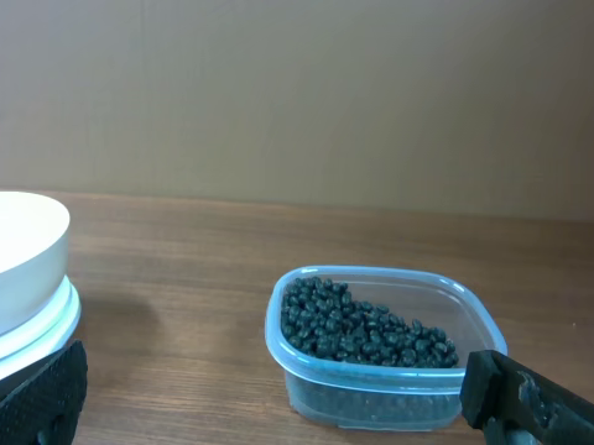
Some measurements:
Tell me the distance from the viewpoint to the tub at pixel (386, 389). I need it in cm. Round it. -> Somewhere near 24 centimetres.
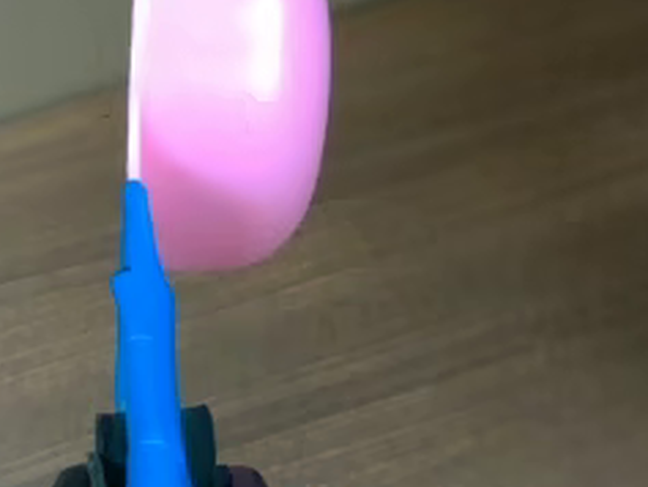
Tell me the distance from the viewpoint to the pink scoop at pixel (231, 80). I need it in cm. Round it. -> Somewhere near 14 centimetres.
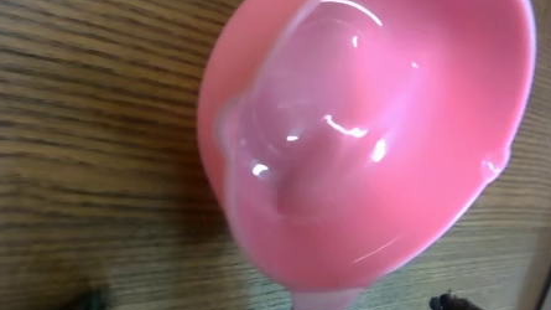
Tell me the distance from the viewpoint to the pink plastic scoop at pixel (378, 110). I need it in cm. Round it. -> Somewhere near 11 centimetres.
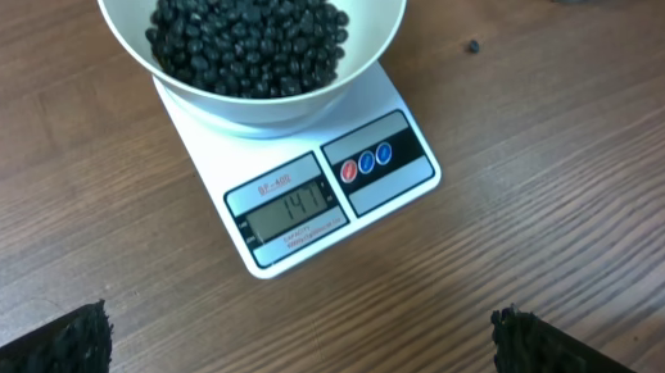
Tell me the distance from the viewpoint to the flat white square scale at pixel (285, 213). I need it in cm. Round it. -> Somewhere near 27 centimetres.
